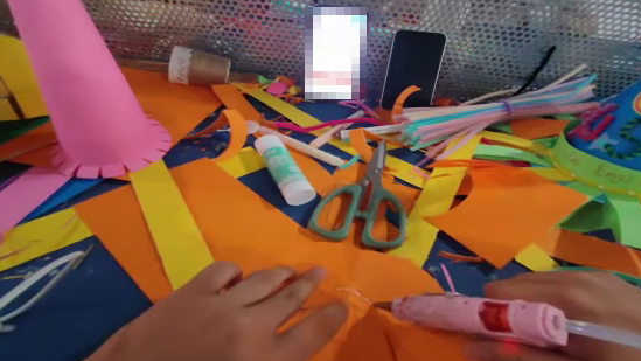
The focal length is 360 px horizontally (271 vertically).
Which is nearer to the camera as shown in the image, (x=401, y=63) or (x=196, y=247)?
(x=196, y=247)

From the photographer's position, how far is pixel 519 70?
0.482m

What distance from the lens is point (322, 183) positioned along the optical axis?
0.382 meters

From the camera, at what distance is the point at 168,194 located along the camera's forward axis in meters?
0.356

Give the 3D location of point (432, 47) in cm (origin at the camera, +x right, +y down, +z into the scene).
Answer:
(15.1, -23.9, 46.2)

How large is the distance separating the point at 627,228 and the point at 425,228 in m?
0.164

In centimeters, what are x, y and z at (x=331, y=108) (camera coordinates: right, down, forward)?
(1.5, -13.7, 50.8)

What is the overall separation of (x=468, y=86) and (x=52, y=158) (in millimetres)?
534

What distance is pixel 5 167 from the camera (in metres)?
0.376

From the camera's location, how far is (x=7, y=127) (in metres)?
0.420

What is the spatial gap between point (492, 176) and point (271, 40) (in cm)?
38.2

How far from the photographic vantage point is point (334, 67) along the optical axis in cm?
46.4

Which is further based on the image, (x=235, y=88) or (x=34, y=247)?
(x=235, y=88)

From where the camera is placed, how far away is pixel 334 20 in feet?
1.482

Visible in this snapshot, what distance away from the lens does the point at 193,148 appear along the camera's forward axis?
420 mm

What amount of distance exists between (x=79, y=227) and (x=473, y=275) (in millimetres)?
339

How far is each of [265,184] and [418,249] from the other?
170mm

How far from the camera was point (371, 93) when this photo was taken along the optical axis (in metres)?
0.513

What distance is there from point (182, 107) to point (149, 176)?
159 millimetres

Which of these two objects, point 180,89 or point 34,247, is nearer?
point 34,247

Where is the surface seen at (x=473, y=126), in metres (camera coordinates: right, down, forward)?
(0.189, -0.089, 0.431)
